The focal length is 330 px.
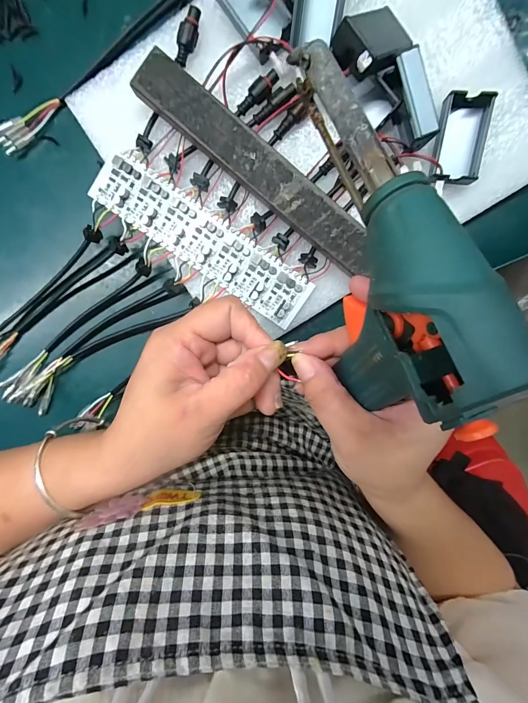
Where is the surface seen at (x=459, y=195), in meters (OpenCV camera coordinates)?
(0.141, -0.113, 0.241)

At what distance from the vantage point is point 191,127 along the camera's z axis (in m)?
0.220

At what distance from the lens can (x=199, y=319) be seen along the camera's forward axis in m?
0.180

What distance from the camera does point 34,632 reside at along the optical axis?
0.478 feet

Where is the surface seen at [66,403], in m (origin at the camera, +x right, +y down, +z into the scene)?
(-0.175, 0.046, 0.297)

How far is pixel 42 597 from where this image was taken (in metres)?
0.159

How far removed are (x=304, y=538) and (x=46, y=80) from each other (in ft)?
1.196

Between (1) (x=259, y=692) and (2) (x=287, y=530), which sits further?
(2) (x=287, y=530)

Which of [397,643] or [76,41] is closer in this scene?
[397,643]

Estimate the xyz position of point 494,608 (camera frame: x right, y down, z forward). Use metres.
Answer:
(0.164, 0.183, 0.239)

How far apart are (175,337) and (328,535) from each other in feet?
0.476

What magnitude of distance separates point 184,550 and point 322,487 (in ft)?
0.346

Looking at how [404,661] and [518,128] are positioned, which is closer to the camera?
[404,661]

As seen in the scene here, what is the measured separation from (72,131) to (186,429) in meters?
0.249

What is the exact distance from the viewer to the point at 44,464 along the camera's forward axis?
0.668 ft

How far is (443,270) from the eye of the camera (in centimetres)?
11.0

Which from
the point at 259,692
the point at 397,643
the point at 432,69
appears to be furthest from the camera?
the point at 432,69

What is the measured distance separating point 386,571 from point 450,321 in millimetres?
163

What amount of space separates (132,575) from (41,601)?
0.042 m

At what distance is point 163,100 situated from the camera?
216 millimetres

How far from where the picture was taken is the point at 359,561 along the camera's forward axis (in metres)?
0.191

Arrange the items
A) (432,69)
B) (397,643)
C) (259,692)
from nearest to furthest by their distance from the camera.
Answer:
(259,692) < (397,643) < (432,69)

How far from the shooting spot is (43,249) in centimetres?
27.2
